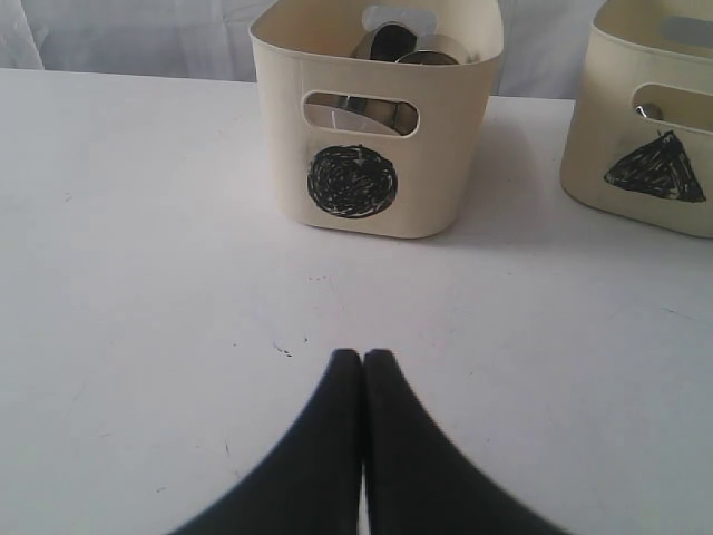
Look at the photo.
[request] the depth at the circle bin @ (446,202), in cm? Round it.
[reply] about 42 centimeters
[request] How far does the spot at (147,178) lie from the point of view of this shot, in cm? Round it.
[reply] about 50 centimeters
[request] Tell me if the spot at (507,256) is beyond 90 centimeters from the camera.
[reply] no
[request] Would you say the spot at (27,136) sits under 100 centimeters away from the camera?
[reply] yes
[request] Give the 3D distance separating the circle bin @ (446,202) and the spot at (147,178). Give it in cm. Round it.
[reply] about 27 centimeters
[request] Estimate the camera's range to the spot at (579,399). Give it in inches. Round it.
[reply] about 12 inches
